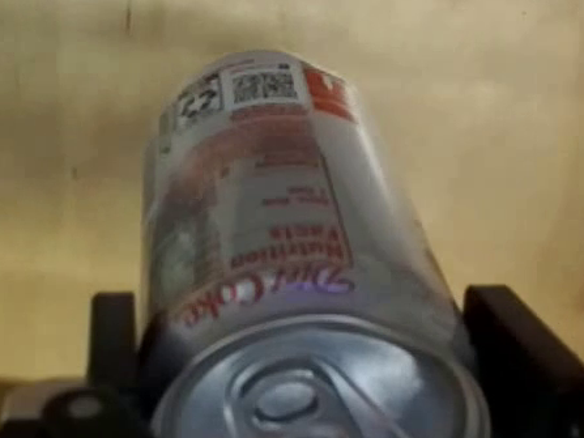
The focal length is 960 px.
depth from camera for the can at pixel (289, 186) Looks like 17.0 centimetres.
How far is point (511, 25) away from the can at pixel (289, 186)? Just about 14.4 centimetres.
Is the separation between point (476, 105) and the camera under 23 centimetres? no
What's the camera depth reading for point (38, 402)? It's roughly 12.8 centimetres from the lens.
